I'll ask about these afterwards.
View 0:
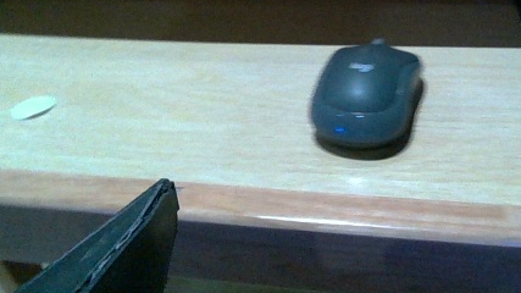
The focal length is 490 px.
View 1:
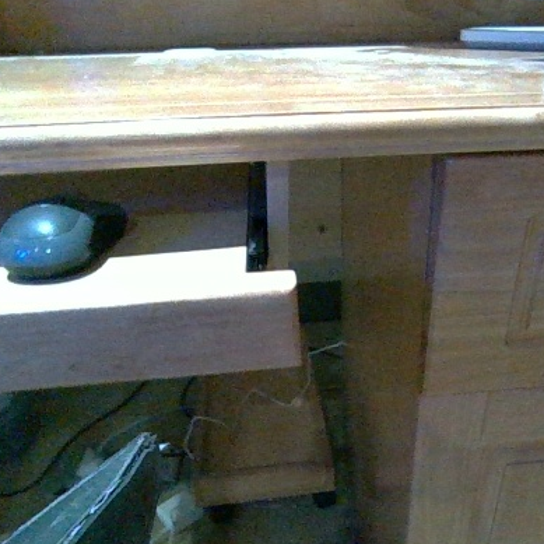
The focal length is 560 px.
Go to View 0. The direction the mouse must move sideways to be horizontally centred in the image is left.
